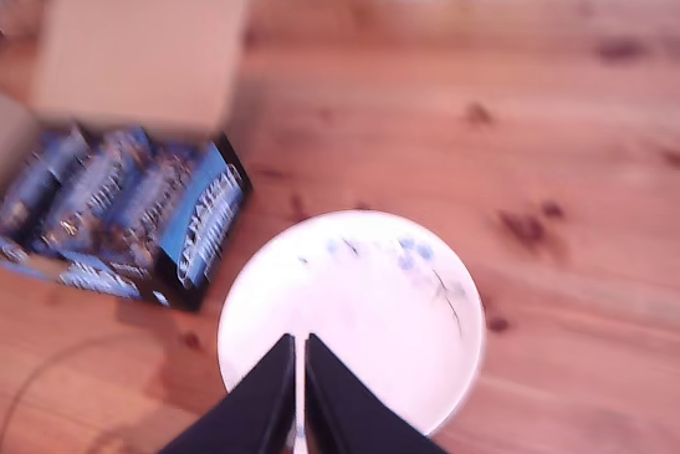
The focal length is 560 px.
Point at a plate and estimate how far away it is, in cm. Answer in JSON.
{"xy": [366, 280], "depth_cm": 45.2}
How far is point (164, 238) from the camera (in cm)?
42.7
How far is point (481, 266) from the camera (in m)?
0.44
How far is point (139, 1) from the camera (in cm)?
52.1
